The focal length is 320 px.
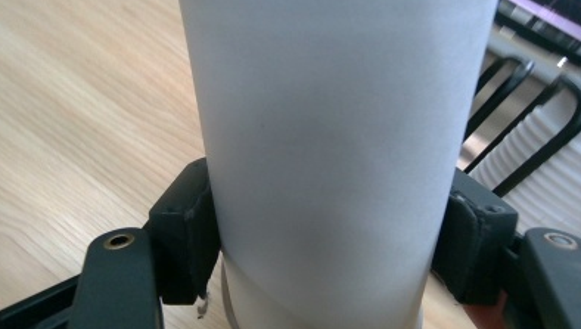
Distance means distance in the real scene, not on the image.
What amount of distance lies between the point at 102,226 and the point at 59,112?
89 millimetres

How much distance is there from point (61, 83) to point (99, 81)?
23 millimetres

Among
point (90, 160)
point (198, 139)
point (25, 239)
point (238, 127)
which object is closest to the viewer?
point (238, 127)

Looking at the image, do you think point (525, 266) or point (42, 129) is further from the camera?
point (42, 129)

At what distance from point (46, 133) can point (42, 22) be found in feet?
0.450

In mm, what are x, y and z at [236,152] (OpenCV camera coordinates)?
(-10, -2, 59)

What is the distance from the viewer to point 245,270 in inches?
2.93

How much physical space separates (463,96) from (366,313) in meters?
0.050

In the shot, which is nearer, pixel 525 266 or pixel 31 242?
pixel 525 266

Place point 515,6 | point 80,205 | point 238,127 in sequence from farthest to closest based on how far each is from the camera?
point 515,6, point 80,205, point 238,127

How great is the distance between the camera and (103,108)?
0.686 feet

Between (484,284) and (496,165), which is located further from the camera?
(496,165)

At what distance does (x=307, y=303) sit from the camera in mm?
70

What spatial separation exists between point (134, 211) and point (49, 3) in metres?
0.240

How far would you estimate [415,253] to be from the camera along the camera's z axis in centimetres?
6.9

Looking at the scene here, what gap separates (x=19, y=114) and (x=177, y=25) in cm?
20.9

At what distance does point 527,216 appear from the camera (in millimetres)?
180

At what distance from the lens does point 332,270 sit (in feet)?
0.212

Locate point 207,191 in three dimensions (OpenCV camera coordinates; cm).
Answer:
(-2.0, 0.6, 7.7)

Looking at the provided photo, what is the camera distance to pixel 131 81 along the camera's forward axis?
9.52 inches

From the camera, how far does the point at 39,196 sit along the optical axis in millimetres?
149

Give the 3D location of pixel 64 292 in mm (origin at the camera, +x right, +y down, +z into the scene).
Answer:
(-42, 24, 60)

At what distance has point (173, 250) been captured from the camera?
68 mm
